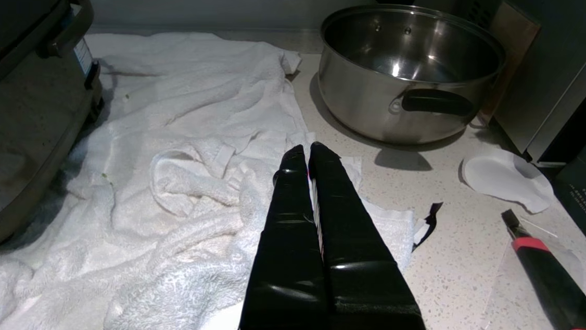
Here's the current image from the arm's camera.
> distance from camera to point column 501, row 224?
Somewhere near 37.1 centimeters.
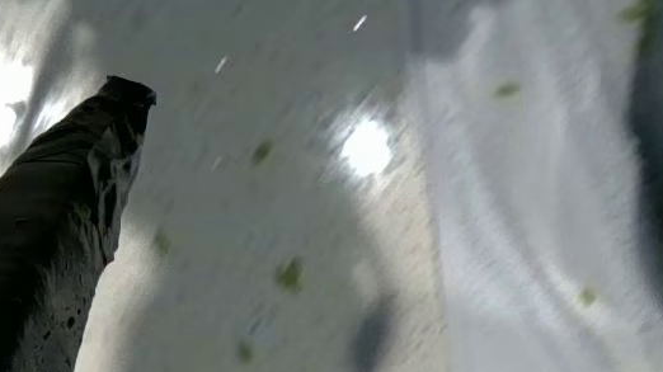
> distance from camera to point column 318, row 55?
Somewhere near 29.3 centimeters.
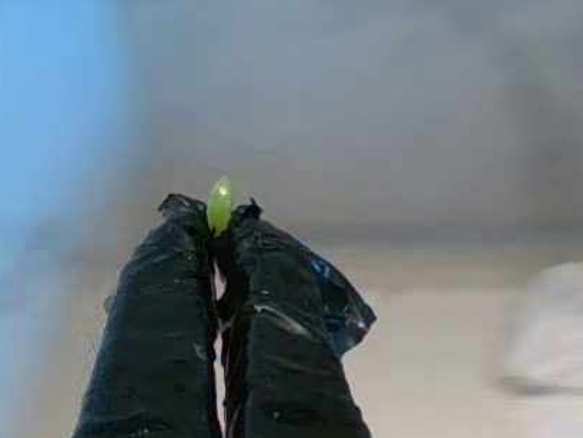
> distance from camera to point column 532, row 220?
Somewhere near 68.1 centimeters.
